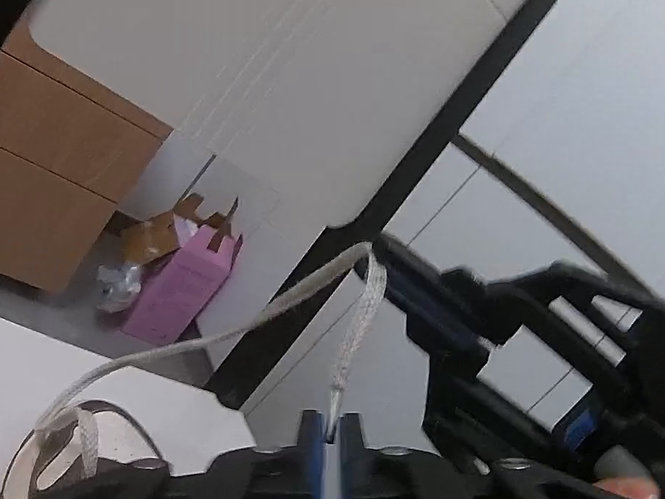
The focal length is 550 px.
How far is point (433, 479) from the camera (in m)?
0.09
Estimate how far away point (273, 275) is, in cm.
107.4
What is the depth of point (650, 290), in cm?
59.1
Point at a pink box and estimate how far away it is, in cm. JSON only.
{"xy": [185, 283], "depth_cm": 110.3}
